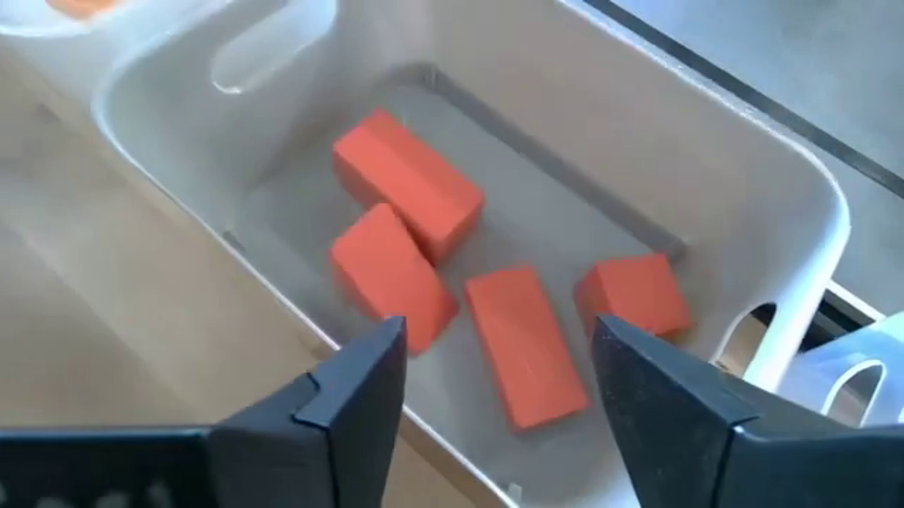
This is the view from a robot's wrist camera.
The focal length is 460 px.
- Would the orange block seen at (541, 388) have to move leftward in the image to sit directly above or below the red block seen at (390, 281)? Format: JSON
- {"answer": "yes"}
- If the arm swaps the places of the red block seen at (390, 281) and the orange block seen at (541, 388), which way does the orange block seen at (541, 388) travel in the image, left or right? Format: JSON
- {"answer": "left"}
